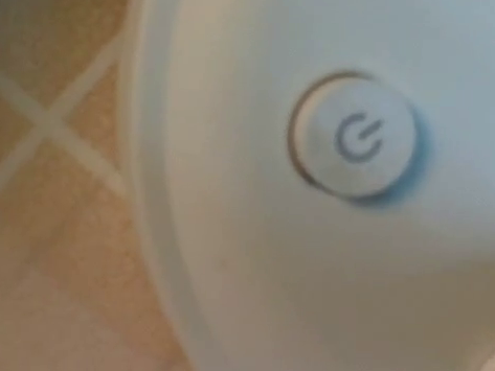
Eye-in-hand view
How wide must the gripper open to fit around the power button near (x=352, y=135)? 1.6 cm
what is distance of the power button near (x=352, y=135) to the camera 11.4 cm
